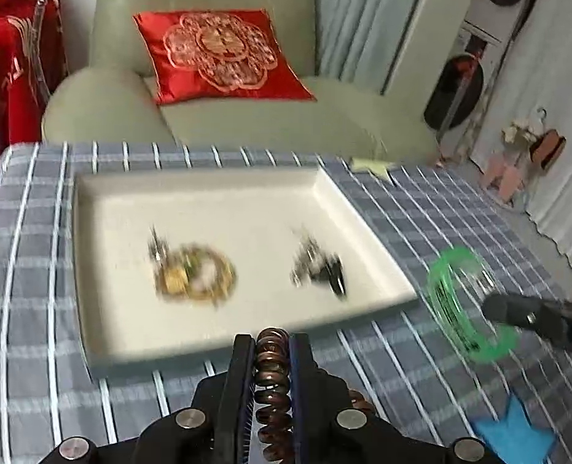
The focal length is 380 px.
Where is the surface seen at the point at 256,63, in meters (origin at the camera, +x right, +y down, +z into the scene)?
(-0.075, -0.445, 0.929)

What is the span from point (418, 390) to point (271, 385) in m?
0.234

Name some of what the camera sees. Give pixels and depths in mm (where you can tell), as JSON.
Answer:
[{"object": "blue star", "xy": [518, 442], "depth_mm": 267}, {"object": "tray", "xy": [97, 307], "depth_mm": 264}, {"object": "bead bracelet", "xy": [272, 399]}]

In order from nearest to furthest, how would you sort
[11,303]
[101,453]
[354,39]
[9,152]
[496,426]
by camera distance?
[101,453] → [11,303] → [496,426] → [9,152] → [354,39]

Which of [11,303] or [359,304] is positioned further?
[359,304]

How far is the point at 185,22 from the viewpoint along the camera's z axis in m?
0.897

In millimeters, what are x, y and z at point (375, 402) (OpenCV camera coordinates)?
(72, 134, 272)

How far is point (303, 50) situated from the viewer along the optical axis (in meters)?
1.251

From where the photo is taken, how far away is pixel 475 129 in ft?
7.538

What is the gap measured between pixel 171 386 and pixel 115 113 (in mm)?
568

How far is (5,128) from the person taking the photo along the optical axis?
0.647 m

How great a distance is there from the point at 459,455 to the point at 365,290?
308 mm

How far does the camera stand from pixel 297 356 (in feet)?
0.340

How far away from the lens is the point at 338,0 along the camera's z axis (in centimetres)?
122.5

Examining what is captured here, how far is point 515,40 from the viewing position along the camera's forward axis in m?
1.955

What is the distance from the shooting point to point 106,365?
207 mm

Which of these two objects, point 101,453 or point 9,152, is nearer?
point 101,453

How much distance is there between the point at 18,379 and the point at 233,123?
0.674 meters
